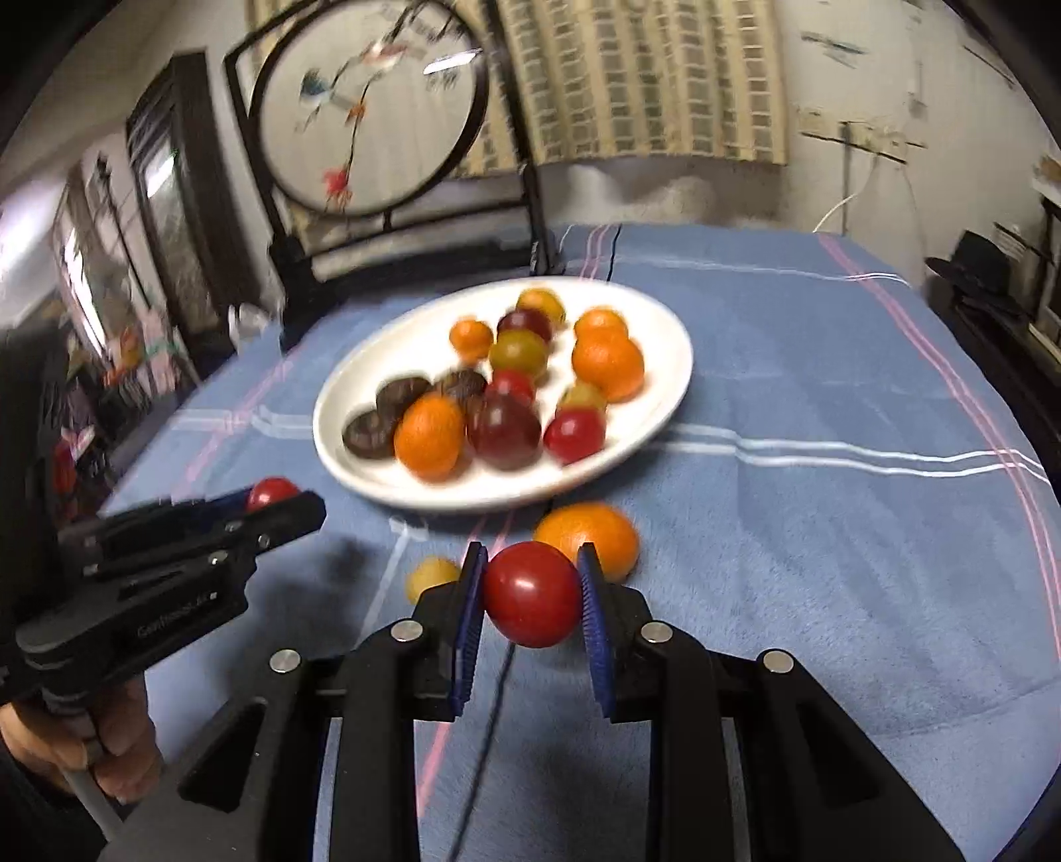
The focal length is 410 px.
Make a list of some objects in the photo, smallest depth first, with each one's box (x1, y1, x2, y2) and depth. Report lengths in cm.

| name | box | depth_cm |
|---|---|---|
| orange fruit | [533, 502, 640, 583] | 15.0 |
| small yellow-green fruit | [405, 556, 461, 605] | 16.6 |
| orange fruit | [394, 392, 465, 481] | 20.0 |
| orange fruit | [571, 331, 645, 403] | 22.7 |
| orange fruit | [574, 307, 628, 339] | 26.6 |
| orange fruit | [449, 318, 494, 364] | 29.6 |
| orange fruit | [516, 286, 566, 330] | 30.8 |
| white plate | [313, 277, 693, 512] | 33.7 |
| black round frame stand | [224, 0, 559, 352] | 47.2 |

